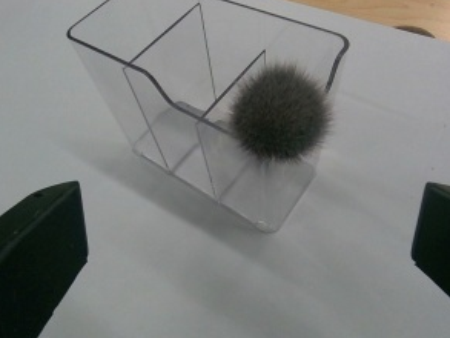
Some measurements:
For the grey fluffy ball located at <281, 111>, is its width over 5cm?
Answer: Nope
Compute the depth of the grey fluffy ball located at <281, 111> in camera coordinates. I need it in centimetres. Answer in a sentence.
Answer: The depth is 8.7cm.
